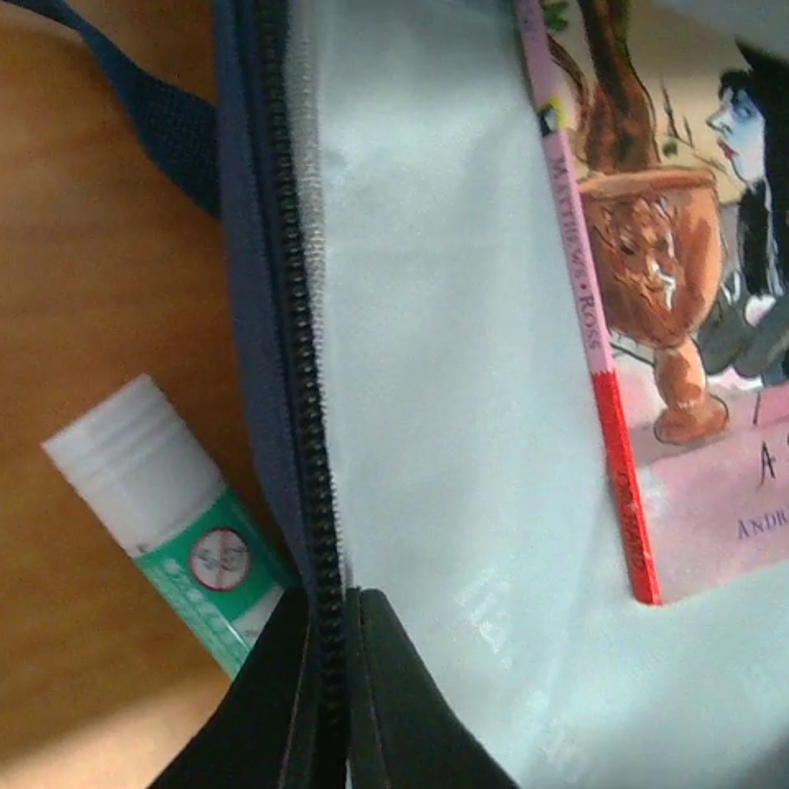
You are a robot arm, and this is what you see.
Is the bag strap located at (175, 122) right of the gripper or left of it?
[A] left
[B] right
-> A
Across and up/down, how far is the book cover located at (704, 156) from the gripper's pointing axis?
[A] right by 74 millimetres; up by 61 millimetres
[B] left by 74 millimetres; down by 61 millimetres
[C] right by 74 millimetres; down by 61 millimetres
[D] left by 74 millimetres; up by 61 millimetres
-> A
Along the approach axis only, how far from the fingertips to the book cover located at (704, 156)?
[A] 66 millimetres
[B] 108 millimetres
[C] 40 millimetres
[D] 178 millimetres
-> A
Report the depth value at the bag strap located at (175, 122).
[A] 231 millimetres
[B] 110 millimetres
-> B
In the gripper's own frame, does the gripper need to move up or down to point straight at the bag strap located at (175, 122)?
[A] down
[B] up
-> B
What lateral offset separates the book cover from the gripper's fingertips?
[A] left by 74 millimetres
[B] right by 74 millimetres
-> B
